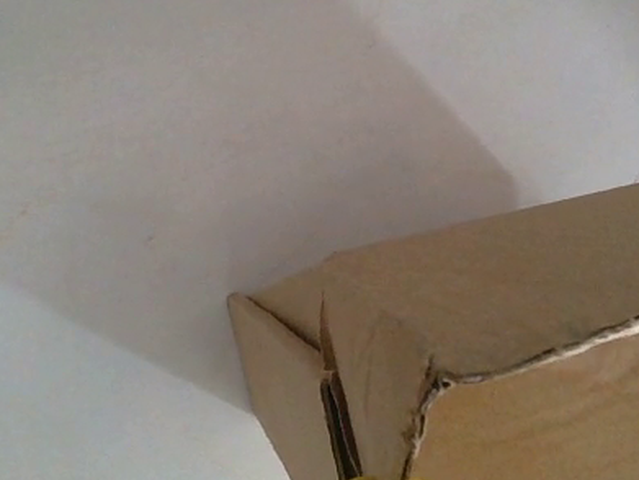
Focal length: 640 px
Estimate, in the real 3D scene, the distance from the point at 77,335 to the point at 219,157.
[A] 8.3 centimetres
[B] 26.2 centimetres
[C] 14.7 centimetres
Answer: [A] 8.3 centimetres
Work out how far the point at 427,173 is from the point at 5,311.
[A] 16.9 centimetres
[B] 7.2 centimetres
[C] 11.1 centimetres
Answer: [A] 16.9 centimetres
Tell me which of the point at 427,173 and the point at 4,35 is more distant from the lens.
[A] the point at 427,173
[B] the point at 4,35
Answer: [A] the point at 427,173
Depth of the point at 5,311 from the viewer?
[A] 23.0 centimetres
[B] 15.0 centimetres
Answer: [A] 23.0 centimetres
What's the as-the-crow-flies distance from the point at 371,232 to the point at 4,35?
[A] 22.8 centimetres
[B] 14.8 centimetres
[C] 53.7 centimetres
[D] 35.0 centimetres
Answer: [B] 14.8 centimetres
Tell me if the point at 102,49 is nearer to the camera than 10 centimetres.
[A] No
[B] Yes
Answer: [A] No
